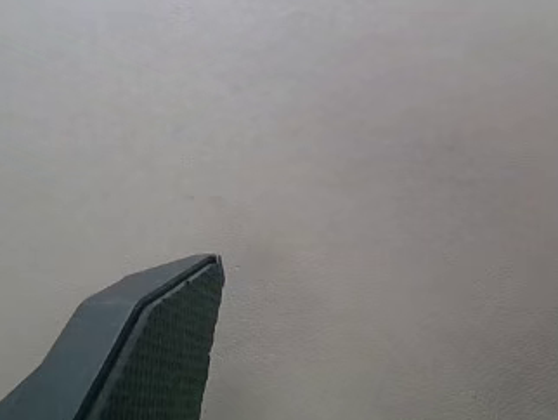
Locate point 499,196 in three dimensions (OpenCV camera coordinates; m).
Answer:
(0.043, -0.003, 0.129)

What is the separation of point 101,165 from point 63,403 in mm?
91

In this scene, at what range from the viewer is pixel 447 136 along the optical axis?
14.2cm

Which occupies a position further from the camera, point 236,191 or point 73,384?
point 236,191

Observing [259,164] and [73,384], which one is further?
[259,164]

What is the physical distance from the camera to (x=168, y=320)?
0.268 feet

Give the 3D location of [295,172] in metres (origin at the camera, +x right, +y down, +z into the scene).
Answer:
(0.004, -0.008, 0.142)

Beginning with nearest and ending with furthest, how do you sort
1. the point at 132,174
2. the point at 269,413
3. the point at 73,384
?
1. the point at 73,384
2. the point at 269,413
3. the point at 132,174

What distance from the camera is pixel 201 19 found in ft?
0.58

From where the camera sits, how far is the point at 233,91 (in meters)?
0.16

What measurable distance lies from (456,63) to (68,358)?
117 mm

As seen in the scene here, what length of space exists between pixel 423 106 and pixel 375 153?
0.69 inches

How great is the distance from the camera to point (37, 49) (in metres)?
0.18

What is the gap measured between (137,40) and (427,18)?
0.233 ft

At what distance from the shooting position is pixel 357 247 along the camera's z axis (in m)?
0.13

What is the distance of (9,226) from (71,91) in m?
0.04

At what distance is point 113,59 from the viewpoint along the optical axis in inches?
6.72

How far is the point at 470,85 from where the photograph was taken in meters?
0.15

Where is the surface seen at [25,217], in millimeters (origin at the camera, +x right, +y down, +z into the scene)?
(-49, 2, 143)

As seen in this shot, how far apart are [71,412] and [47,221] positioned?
8.4cm

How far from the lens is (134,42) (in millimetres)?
174

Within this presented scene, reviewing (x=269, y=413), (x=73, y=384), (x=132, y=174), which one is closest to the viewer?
(x=73, y=384)
